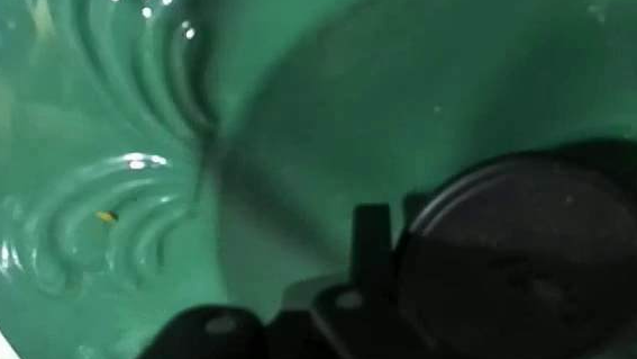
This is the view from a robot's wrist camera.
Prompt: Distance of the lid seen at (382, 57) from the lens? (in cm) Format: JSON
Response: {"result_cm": 15.3}

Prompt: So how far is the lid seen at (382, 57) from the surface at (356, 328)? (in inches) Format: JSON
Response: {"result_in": 2.2}

